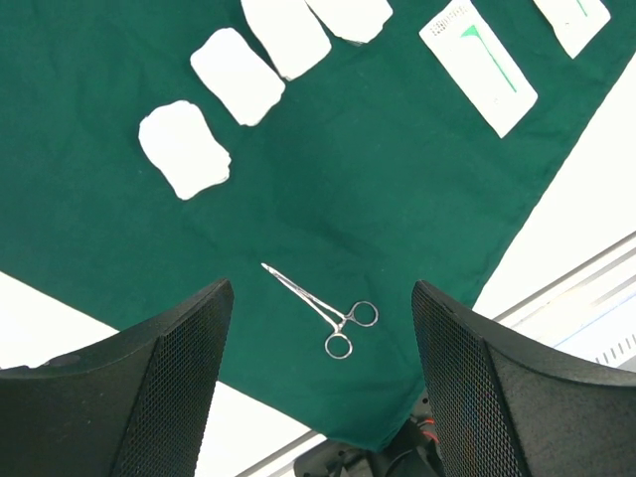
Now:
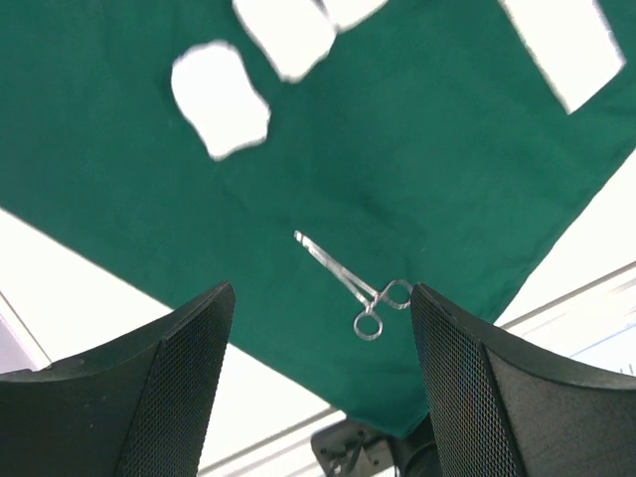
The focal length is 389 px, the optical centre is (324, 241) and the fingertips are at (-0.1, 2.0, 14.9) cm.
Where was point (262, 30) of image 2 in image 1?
[219, 87]
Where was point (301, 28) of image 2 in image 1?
[254, 83]
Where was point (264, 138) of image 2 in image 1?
[227, 178]
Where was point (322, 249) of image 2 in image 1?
[288, 277]
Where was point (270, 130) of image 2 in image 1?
[232, 171]
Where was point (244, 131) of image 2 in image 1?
[209, 174]
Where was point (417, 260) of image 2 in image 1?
[379, 281]
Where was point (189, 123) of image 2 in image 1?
[157, 171]
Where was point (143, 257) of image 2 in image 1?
[119, 298]
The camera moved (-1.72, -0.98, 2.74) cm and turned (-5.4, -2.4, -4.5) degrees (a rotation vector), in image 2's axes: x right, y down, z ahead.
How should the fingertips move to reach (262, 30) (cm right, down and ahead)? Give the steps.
Same point in image 1: (219, 87)
Lens distortion: small
With the camera's turn undone = (219, 87) rotated by (5.4, 2.4, 4.5) degrees = (246, 37)
Disparity in x = 246 − 262 = -16 px
Pixels from centre = 246 − 324 = -78 px
Depth = (focal length × move right − pixels from centre × move ahead) / disparity = (389 × (-1.72) − (-78) × 2.74) / (-16) = (-669.08 − (-213.72)) / (-16) = -455.36 / (-16) = 28.5 cm
Right of the camera ≈ -4.6 cm
Down from the camera ≈ -15.7 cm
Offset = (right, down, depth) − fingertips = (-4.6, -15.7, 28.5) − (-0.1, 2.0, 14.9) = (-4.5, -17.7, 13.6) cm
If I closed now, would that point be between the fingertips? no
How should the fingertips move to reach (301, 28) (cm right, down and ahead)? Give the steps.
Same point in image 1: (254, 83)
Lens distortion: small
With the camera's turn undone = (254, 83) rotated by (5.4, 2.4, 4.5) degrees = (282, 35)
Disparity in x = 282 − 301 = -19 px
Pixels from centre = 282 − 324 = -42 px
Depth = (focal length × move right − pixels from centre × move ahead) / disparity = (389 × (-1.72) − (-42) × 2.74) / (-19) = (-669.08 − (-115.08)) / (-19) = -554 / (-19) = 29.2 cm
Right of the camera ≈ -1.7 cm
Down from the camera ≈ -16.2 cm
Offset = (right, down, depth) − fingertips = (-1.7, -16.2, 29.2) − (-0.1, 2.0, 14.9) = (-1.6, -18.2, 14.3) cm
If I closed now, would that point be between the fingertips? no
